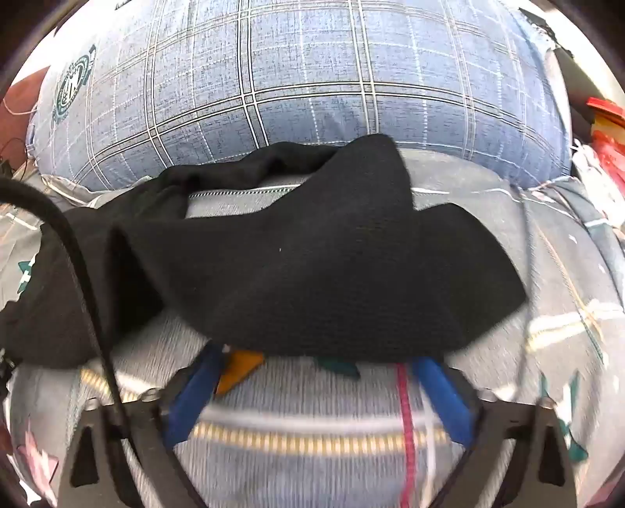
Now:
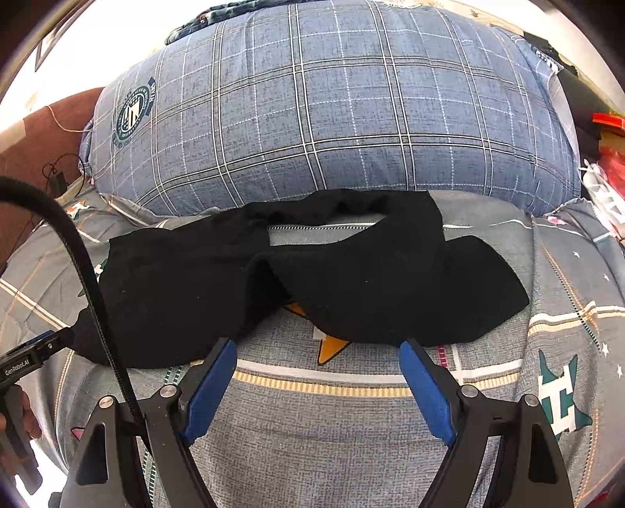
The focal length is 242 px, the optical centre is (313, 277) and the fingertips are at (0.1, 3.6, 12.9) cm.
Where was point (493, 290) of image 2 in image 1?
[481, 280]
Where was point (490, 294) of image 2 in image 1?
[476, 286]
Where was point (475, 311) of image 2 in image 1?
[456, 312]
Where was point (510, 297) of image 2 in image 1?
[502, 291]
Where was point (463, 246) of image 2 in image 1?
[442, 217]
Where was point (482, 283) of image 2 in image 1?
[466, 269]
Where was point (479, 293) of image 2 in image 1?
[463, 284]
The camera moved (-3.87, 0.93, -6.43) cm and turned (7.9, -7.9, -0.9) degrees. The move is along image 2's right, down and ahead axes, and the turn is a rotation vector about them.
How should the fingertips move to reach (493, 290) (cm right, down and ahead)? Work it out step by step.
Match in image 1: (481, 280)
Lens distortion: too large to triangulate
Depth ≈ 17.5 cm
Right of the camera ≈ 16.3 cm
Down from the camera ≈ 1.2 cm
From the fingertips = (right, down, depth) − fingertips = (16.3, 1.2, 17.5) − (0.1, 3.6, 12.9) = (16.2, -2.4, 4.6) cm
If I closed now, would that point be between the fingertips? no
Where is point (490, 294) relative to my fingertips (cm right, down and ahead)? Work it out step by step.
Match in image 1: (476, 286)
Lens distortion: too large to triangulate
Depth ≈ 17.3 cm
Right of the camera ≈ 15.7 cm
Down from the camera ≈ 1.5 cm
From the fingertips = (right, down, depth) − fingertips = (15.7, 1.5, 17.3) − (0.1, 3.6, 12.9) = (15.6, -2.1, 4.4) cm
If I closed now, would that point be between the fingertips? no
